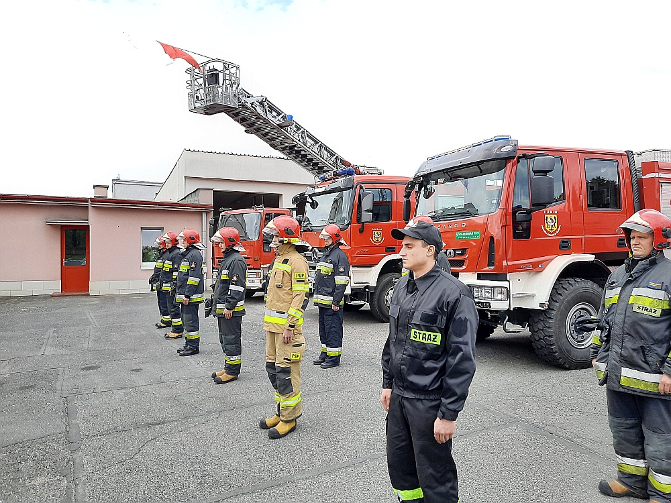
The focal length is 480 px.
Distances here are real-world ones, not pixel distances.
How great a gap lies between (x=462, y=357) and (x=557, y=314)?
14.3 ft

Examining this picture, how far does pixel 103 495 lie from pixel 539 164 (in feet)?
19.0

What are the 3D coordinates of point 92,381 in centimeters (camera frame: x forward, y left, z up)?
(641, 323, -173)

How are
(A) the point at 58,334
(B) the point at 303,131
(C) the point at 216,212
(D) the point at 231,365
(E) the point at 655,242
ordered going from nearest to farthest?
(E) the point at 655,242, (D) the point at 231,365, (A) the point at 58,334, (B) the point at 303,131, (C) the point at 216,212

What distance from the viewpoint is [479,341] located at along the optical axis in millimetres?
8523

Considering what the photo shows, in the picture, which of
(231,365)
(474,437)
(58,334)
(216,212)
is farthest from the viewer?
(216,212)

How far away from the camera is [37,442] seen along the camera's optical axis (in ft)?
14.3

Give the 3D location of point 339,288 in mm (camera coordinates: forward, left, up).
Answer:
(7270, -66, -553)

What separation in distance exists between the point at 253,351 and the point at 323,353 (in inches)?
59.2

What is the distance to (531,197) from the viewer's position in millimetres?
6289

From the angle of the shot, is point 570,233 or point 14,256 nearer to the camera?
point 570,233

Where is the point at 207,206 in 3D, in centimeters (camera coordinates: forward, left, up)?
(1931, 516, 182)

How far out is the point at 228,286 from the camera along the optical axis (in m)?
6.32

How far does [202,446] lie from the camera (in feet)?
13.9

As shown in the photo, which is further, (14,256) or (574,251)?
(14,256)

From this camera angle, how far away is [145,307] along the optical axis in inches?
556

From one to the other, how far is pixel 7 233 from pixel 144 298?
5.23m

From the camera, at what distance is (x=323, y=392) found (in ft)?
19.0

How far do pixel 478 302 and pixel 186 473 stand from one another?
13.5 ft

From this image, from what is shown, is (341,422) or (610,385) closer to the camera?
(610,385)

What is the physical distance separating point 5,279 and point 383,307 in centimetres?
1384

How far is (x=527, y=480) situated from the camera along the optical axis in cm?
354

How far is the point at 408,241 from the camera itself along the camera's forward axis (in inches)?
108
